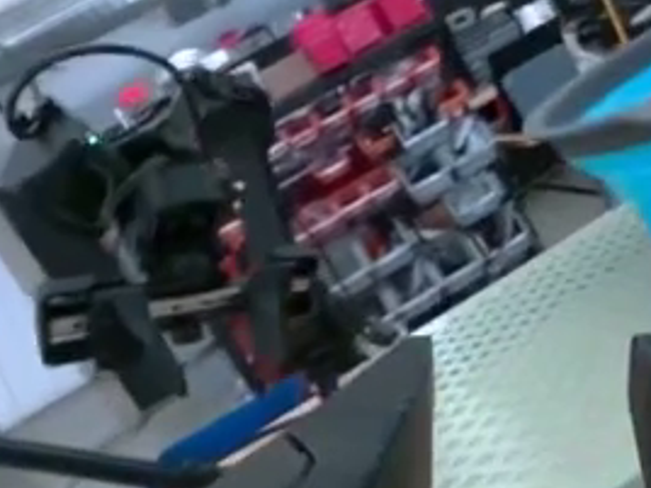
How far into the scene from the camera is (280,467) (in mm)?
70

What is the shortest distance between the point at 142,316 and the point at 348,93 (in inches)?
81.29

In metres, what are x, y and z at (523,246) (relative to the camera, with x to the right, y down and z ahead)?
(0.648, 0.008, 2.508)

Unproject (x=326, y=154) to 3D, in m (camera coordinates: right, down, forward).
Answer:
(0.014, -0.283, 2.523)

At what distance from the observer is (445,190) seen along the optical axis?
246.0cm

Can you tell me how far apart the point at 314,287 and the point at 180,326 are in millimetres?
96

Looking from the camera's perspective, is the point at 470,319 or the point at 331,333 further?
the point at 331,333

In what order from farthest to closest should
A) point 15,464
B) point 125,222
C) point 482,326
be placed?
point 15,464
point 125,222
point 482,326

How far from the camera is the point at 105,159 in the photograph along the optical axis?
1.803ft

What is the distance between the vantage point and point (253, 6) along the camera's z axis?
16.424 ft

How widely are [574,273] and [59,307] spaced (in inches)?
12.01

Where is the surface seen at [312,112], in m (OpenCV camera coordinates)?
(-0.031, -0.409, 2.501)

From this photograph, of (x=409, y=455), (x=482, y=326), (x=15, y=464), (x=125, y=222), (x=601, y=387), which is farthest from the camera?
(x=15, y=464)

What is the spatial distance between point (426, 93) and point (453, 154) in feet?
0.686

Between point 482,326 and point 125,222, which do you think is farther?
point 125,222

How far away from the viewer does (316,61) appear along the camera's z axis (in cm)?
244.5

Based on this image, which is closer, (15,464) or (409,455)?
(409,455)

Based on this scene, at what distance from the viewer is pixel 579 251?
0.404m

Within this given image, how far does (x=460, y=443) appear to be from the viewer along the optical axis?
29.1 centimetres

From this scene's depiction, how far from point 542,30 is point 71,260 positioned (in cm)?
212.6

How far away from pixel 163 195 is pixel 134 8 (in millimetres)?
4783

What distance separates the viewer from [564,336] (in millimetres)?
322

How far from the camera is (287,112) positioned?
2.499 metres
